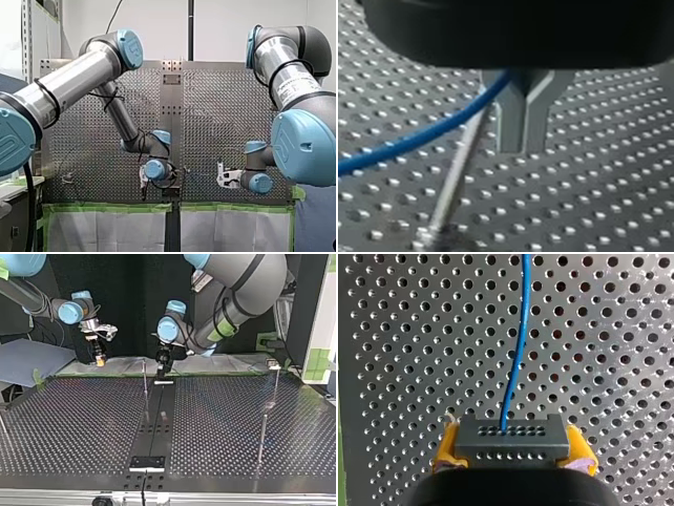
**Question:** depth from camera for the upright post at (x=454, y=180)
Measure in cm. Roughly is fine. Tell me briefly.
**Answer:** Roughly 26 cm from the viewpoint.

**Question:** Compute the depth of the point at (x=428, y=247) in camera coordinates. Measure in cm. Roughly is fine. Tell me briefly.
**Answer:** The depth is 27 cm.

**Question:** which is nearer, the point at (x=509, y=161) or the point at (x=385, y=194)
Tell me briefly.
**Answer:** the point at (x=385, y=194)

